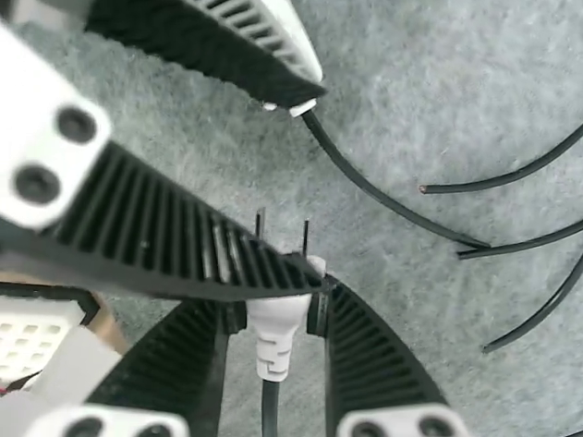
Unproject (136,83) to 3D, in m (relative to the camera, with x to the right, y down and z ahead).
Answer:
(-0.067, -0.058, 0.181)

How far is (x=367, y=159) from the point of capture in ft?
0.683

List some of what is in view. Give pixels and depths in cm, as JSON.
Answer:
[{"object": "white two-prong plug", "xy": [273, 343], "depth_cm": 12.9}]

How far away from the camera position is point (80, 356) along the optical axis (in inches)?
7.37

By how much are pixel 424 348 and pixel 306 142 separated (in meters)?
0.149

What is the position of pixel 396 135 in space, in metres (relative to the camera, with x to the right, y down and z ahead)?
(0.052, -0.041, 0.206)

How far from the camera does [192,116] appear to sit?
189 millimetres

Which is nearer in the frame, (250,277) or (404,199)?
(250,277)

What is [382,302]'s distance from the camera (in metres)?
0.240

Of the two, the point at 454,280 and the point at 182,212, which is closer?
the point at 182,212

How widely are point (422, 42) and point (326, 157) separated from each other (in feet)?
0.221

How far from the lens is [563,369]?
28.7 cm

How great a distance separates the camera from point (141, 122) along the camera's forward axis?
0.612 ft

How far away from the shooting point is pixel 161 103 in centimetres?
18.5

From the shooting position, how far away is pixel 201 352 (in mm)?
97

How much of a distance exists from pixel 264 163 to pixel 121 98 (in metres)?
0.069

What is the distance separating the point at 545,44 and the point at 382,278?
141 mm

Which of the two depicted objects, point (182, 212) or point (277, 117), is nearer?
point (182, 212)
